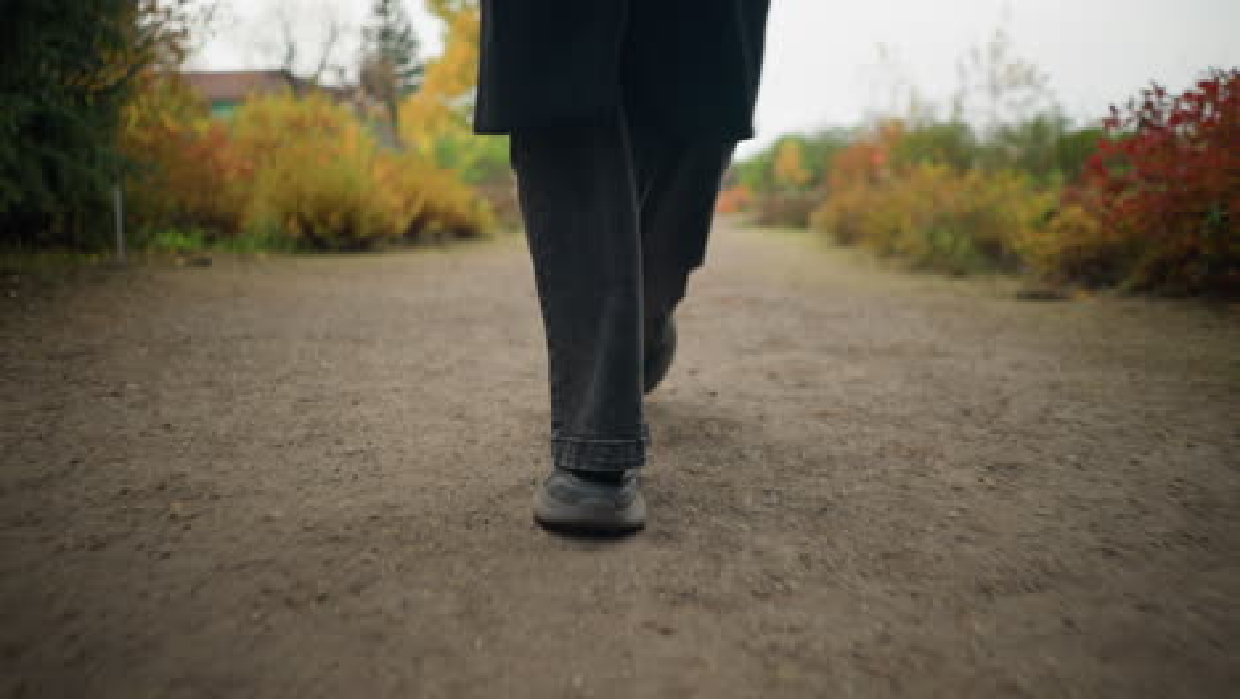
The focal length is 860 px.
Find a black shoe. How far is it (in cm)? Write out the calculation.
Pixel: (592, 501)
Edges: (536, 501), (645, 504)
Apparent span = sqrt((645 - 536)^2 + (504 - 501)^2) = 109 px
Physical span ≈ 12.3 cm
Depth = focal length * physical span / apparent span = 860 * 12.3 / 109 = 97.0 cm
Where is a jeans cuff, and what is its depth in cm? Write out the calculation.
Pixel: (600, 451)
Edges: (552, 454), (645, 451)
Apparent span = sqrt((645 - 552)^2 + (454 - 451)^2) = 93 px
Physical span ≈ 10.6 cm
Depth = focal length * physical span / apparent span = 860 * 10.6 / 93 = 98.0 cm
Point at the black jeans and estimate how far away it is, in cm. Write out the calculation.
Pixel: (610, 268)
Edges: (592, 469), (623, 117)
Apparent span = sqrt((623 - 592)^2 + (469 - 117)^2) = 353 px
Physical span ≈ 40.6 cm
Depth = focal length * physical span / apparent span = 860 * 40.6 / 353 = 98.9 cm
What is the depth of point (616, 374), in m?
0.981
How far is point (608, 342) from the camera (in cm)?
98.1
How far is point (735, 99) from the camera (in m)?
1.046
